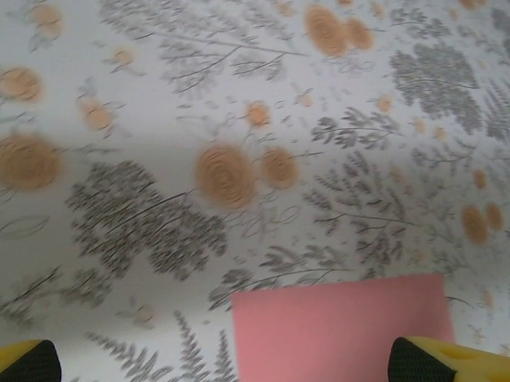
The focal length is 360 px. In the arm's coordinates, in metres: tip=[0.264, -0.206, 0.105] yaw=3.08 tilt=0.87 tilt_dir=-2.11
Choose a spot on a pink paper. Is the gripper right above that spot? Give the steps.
Pink paper: pixel (312, 345)
Going straight down, the gripper lands at: (131, 346)
Gap right in the image ≈ 0.110 m
Gap up in the image ≈ -0.002 m
Image right, in the arm's axes = (cos(yaw), sin(yaw)) = (cos(3.08), sin(3.08)) = (-0.998, 0.062)
Image up, in the arm's axes = (-sin(yaw), cos(yaw)) = (-0.062, -0.998)
Move = gap right * image right + gap up * image up = 0.110 * (-0.998, 0.062) + (-0.002) * (-0.062, -0.998) = (-0.110, 0.009) m
New position = tip + move = (0.264, -0.206) + (-0.110, 0.009) = (0.154, -0.197) m
Length of the move = sqrt((-0.110)^2 + 0.009^2) = 0.110 m
Lined up (within 0.02 m)? 0.110 >= 0.02, so no
